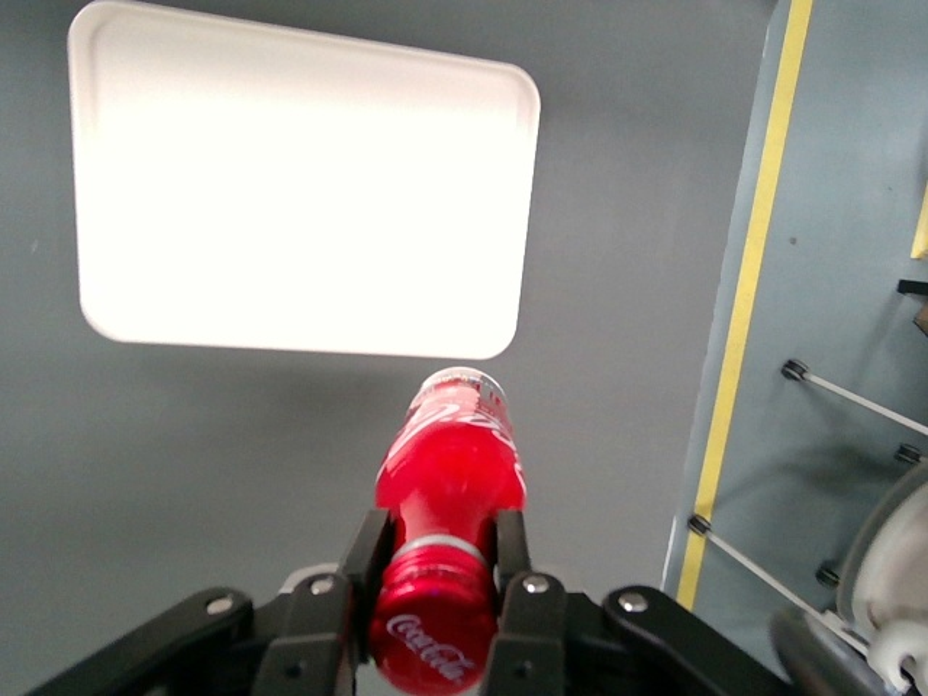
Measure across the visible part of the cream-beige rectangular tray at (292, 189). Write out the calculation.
Actual span ≈ 38.0 cm
Opposite edges: (74, 166), (527, 211)
Apparent span = √((527 - 74)² + (211 - 166)²) = 455 px
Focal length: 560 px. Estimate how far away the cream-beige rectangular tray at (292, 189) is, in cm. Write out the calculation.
Distance from the camera = focal length · actual span / apparent span = 560 · 38.0 / 455 = 46.8 cm
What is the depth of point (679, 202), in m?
0.555
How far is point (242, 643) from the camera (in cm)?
10.0
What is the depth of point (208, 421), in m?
0.509
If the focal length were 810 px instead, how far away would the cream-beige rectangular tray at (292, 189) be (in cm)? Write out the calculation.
Distance from the camera = focal length · actual span / apparent span = 810 · 38.0 / 455 = 67.6 cm
